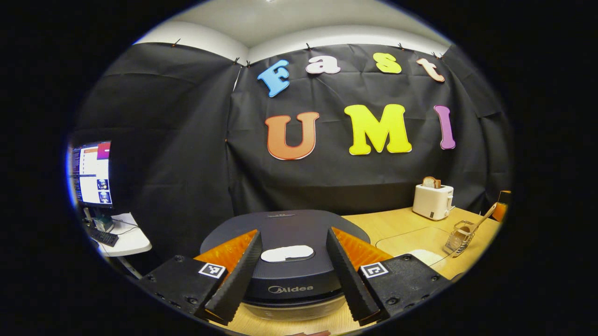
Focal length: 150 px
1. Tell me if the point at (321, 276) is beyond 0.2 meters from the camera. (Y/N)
N
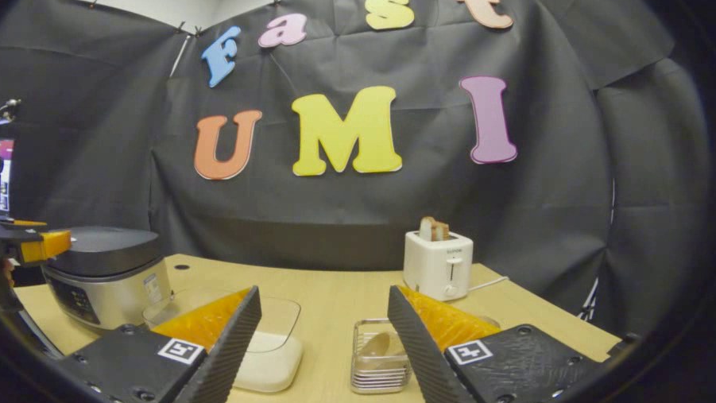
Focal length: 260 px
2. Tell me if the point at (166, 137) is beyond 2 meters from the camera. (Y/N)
N
